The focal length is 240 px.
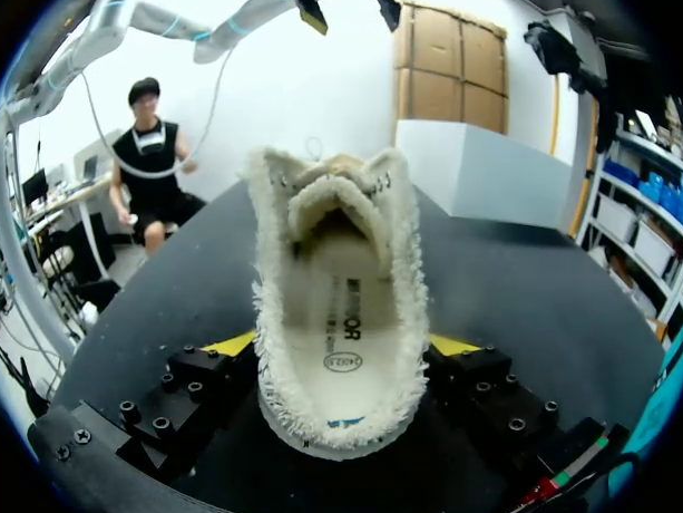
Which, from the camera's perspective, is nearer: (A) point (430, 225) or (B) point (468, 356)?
(B) point (468, 356)

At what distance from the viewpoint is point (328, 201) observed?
0.121 metres

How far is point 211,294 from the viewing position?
16.5cm

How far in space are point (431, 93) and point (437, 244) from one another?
51.90 inches

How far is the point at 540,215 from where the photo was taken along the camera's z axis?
0.326 m

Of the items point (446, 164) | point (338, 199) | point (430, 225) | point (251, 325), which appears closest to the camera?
point (338, 199)

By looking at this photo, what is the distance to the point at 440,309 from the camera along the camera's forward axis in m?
0.162

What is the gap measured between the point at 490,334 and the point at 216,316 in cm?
19.5

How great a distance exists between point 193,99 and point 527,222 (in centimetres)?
189.4

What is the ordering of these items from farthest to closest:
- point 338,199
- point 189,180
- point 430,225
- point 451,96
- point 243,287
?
point 189,180, point 451,96, point 430,225, point 243,287, point 338,199

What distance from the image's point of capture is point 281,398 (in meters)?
0.070

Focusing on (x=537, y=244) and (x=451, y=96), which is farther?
(x=451, y=96)

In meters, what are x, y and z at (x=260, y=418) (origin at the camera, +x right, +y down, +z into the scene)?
(-0.038, 0.076, 0.087)

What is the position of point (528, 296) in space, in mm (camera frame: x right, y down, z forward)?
(178, 38, 171)

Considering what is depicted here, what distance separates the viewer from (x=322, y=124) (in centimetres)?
131.0

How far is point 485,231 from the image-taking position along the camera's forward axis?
29.2 centimetres

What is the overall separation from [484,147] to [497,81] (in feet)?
4.874

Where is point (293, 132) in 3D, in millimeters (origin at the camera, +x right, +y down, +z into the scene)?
(-305, -787, 1336)

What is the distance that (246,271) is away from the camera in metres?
0.193

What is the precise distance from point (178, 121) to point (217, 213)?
63.54 inches

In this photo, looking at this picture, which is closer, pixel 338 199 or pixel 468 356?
pixel 468 356

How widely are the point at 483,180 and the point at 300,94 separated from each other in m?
1.356

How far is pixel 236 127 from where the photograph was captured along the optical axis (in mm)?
1298
